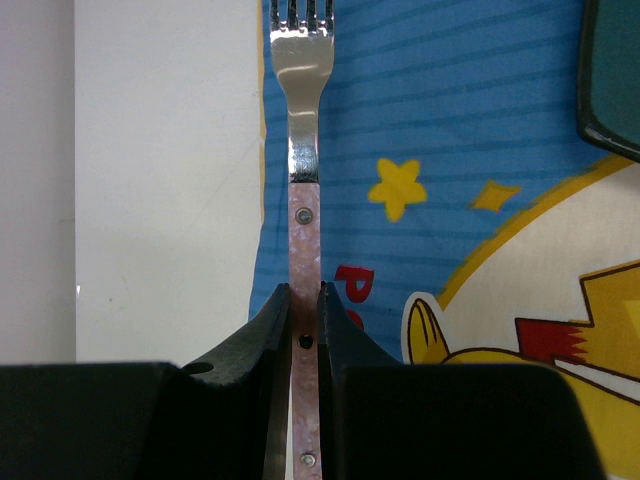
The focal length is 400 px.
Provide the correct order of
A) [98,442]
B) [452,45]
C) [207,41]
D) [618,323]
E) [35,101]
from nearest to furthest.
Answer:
[98,442] < [618,323] < [452,45] < [207,41] < [35,101]

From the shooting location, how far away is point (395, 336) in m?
0.172

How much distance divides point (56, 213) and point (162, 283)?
0.190 metres

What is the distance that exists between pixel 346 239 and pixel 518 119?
0.284 feet

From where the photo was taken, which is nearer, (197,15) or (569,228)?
(569,228)

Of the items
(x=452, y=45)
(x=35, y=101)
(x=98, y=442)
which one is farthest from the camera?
(x=35, y=101)

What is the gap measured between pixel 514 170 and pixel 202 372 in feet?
0.423

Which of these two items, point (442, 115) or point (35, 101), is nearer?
point (442, 115)

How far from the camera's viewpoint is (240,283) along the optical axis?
0.237m

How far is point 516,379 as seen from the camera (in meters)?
0.033

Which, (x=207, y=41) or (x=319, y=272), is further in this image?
(x=207, y=41)

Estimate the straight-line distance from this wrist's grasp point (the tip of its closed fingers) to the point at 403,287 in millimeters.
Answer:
46

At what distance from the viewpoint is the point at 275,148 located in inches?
8.24

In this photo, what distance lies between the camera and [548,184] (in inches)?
5.46

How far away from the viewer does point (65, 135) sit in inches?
15.33

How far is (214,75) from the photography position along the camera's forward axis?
0.808 ft

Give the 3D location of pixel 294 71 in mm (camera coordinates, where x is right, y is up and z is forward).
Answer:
(-10, 64, 147)

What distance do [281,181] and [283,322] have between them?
116 mm

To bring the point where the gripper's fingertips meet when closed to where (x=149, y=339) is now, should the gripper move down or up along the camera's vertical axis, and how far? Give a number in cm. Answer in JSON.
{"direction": "down", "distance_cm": 5.5}

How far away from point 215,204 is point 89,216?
0.585 feet

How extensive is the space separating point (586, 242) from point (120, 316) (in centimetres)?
32.8

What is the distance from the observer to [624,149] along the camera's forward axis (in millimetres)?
112

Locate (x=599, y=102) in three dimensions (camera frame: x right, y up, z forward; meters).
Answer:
(0.083, 0.042, 0.117)

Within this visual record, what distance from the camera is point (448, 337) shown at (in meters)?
0.160

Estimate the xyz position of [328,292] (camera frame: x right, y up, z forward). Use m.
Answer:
(0.002, -0.017, 0.134)

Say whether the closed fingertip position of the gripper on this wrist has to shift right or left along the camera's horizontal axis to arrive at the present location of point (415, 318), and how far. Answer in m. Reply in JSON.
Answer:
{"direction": "right", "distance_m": 0.045}

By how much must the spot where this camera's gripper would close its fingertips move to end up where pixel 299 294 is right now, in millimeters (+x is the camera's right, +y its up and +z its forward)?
(-3, 0, -5)
